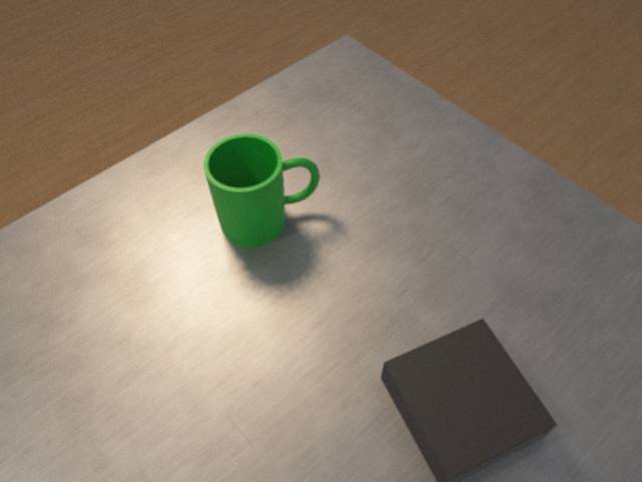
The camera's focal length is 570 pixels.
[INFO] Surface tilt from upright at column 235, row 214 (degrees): 1
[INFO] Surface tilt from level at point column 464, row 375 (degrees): 0
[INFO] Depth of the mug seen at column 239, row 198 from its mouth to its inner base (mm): 90
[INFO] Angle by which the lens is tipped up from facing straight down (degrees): 35
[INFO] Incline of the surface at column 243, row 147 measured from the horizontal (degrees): 90
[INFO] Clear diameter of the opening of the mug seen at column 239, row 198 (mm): 69
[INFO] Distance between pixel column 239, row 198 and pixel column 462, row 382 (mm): 264
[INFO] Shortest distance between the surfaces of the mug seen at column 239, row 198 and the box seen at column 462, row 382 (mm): 190
